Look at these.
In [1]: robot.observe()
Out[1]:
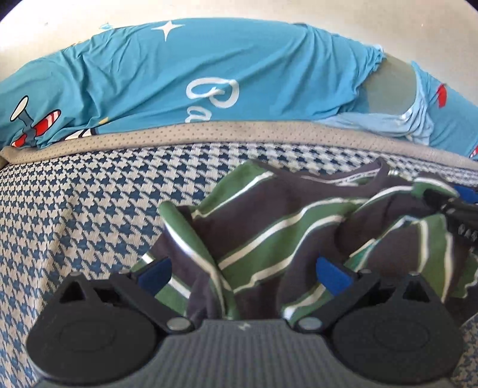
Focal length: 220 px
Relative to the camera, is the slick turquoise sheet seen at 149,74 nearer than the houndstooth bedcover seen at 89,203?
Nope
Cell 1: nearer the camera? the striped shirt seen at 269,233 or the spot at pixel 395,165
striped shirt seen at 269,233
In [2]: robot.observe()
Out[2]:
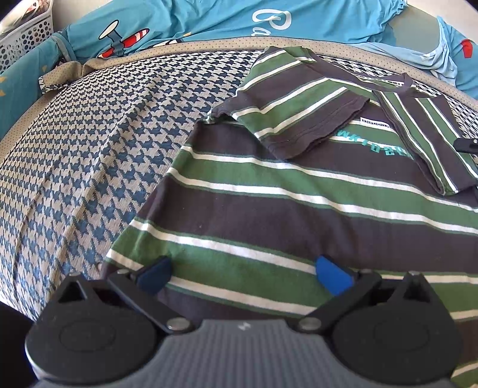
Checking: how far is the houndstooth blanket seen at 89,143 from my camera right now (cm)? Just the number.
23.9
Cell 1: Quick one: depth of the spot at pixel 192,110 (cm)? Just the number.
29.4
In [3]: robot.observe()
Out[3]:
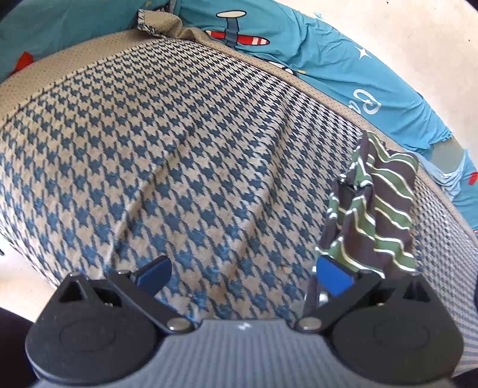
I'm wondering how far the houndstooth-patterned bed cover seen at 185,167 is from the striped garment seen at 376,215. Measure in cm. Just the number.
26.2
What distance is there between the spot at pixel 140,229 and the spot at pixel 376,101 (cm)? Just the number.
56.2
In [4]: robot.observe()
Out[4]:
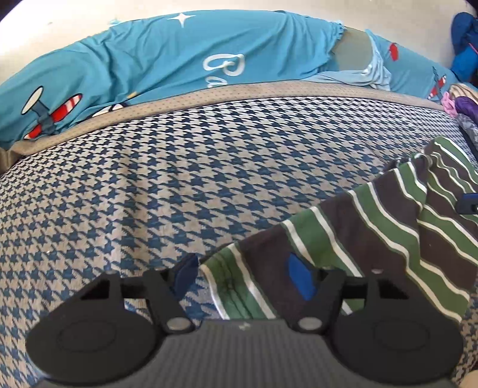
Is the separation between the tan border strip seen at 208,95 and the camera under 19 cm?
Nope
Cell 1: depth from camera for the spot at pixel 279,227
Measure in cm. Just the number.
19.7
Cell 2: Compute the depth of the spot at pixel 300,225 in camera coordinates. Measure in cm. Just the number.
15.1
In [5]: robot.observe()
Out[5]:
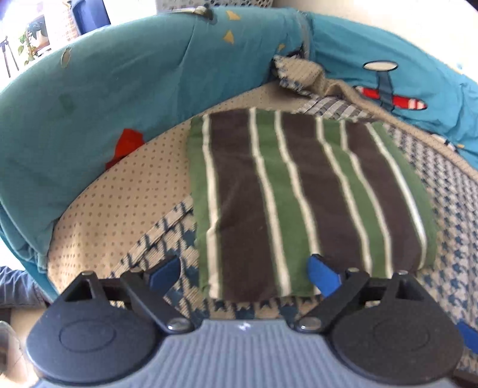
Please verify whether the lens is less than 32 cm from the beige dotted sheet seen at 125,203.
Yep
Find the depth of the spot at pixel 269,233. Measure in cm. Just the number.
16.8
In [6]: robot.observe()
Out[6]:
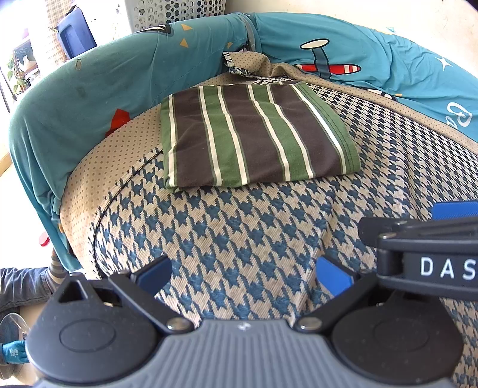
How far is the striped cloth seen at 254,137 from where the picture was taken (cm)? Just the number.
26.5
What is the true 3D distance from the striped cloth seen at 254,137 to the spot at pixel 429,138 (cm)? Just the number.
36.7
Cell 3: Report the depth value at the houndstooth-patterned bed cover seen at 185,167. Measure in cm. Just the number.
21.7
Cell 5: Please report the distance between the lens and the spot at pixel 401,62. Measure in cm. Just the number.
28.7
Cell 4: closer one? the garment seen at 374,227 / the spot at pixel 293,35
garment seen at 374,227
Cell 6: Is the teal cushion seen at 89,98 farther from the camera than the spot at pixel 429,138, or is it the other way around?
spot at pixel 429,138
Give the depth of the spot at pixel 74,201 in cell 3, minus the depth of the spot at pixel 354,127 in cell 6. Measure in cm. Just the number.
-17.7
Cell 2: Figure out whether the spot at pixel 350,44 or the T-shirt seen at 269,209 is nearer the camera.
T-shirt seen at 269,209
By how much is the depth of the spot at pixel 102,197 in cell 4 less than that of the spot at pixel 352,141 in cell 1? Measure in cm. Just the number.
9.9
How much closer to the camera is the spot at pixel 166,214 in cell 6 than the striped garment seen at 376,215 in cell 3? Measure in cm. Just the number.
6.0
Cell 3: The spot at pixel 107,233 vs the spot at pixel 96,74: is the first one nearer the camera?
Yep
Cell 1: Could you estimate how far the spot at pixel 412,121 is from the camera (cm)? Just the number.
31.1
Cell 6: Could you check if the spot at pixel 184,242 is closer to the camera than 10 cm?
Nope
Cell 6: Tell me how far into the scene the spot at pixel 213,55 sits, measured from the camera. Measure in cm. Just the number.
39.3
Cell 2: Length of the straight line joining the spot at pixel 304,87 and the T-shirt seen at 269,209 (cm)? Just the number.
18.1
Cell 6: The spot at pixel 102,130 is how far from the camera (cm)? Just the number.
26.3
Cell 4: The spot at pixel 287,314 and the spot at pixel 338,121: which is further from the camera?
spot at pixel 338,121
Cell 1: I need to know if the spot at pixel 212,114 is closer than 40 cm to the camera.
Yep
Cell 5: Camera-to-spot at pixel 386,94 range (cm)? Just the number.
34.0
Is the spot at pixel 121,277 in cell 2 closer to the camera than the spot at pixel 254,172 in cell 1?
Yep
